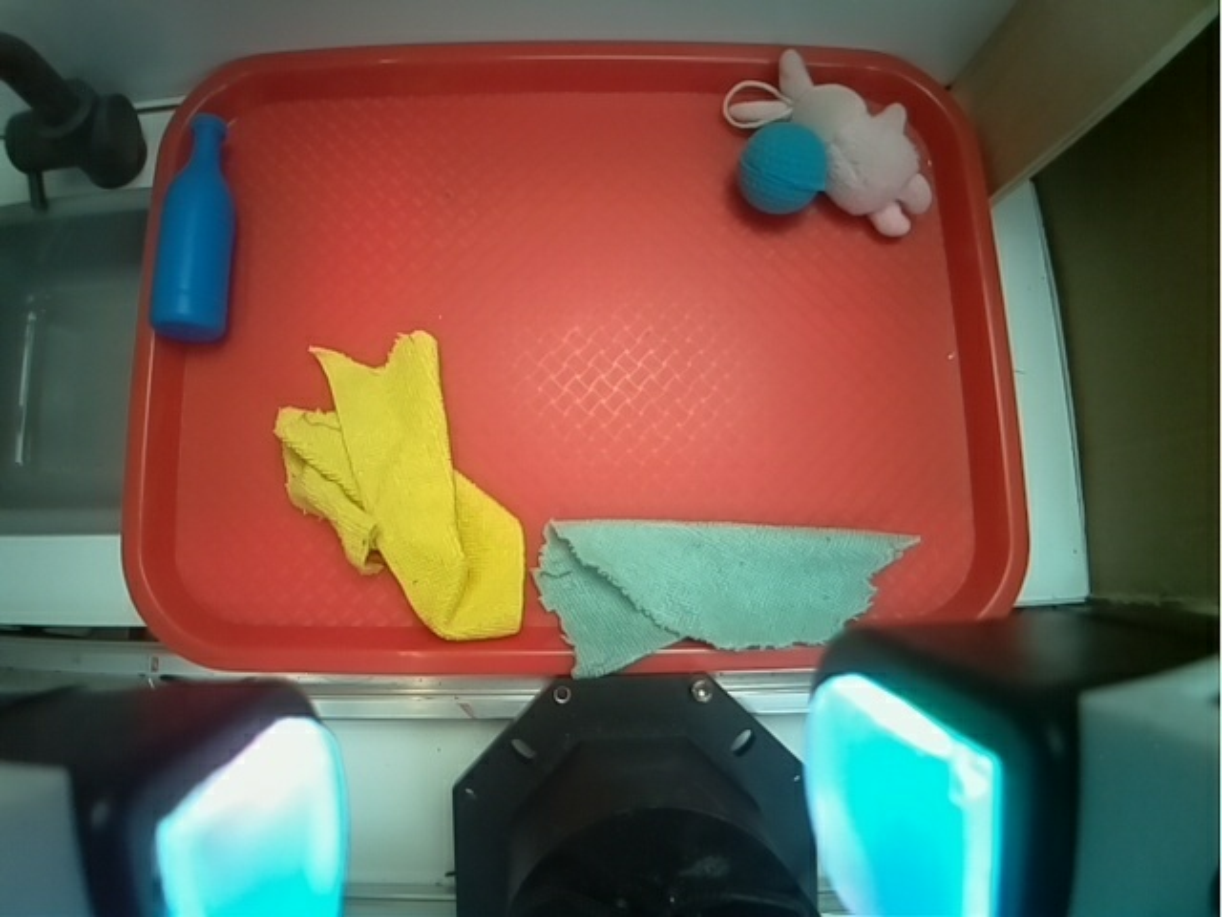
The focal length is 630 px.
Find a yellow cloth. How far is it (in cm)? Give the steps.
Position in the image: (401, 490)
Endpoints: (330, 350), (465, 641)
Apparent span = sqrt((465 - 330)^2 + (641 - 350)^2) = 321 px
Physical span ≈ 15.1 cm
Depth = focal length * physical span / apparent span = 630 * 15.1 / 321 = 29.6 cm
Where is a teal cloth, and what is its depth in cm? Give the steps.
Position in the image: (718, 583)
Endpoints: (543, 598), (871, 598)
Apparent span = 871 - 543 = 328 px
Physical span ≈ 15.4 cm
Depth = focal length * physical span / apparent span = 630 * 15.4 / 328 = 29.6 cm
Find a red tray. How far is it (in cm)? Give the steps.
Position in the image: (631, 249)
Endpoints: (134, 360), (1009, 360)
Apparent span = 1009 - 134 = 875 px
Physical span ≈ 41.8 cm
Depth = focal length * physical span / apparent span = 630 * 41.8 / 875 = 30.1 cm
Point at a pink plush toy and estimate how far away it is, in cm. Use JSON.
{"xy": [863, 149], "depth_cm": 28.4}
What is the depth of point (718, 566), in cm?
28.9
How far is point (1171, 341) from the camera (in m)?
0.254
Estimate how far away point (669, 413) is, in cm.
30.3
